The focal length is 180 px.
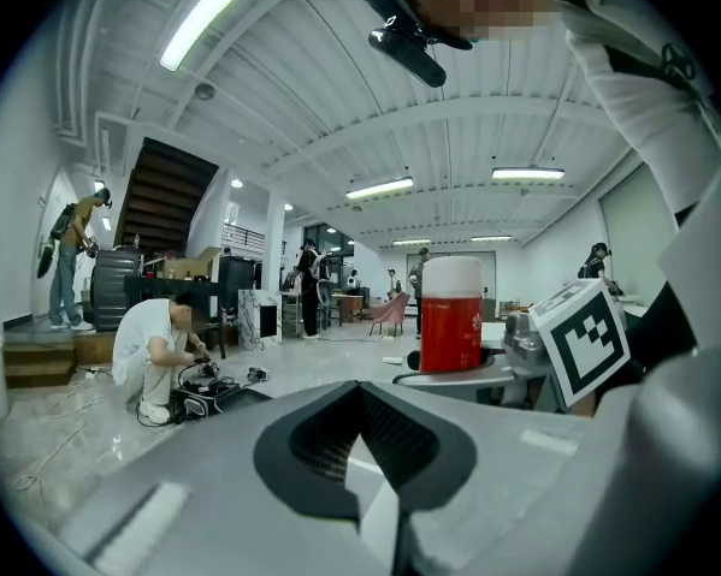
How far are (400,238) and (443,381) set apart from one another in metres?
4.806

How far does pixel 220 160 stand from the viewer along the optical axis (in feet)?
6.127

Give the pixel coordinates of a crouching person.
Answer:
[149,355]

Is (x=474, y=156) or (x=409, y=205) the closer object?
(x=474, y=156)

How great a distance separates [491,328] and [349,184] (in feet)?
10.705

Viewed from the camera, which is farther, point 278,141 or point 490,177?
point 490,177

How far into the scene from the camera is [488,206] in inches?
134.67

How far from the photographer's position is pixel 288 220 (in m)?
5.175

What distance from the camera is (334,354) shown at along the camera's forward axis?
7.108 feet

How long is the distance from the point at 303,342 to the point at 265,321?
0.709 m

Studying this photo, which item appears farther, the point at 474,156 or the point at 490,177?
the point at 490,177

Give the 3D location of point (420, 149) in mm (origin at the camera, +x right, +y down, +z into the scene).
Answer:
(863, -1974, 2177)

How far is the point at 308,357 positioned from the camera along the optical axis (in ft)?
6.488

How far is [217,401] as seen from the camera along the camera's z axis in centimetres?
68.7

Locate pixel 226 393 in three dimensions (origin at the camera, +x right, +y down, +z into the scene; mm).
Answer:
(-733, 584, 778)

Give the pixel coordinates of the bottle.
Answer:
[451,316]

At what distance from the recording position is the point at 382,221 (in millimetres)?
4451

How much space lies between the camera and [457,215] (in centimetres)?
406.4

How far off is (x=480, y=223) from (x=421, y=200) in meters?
2.149
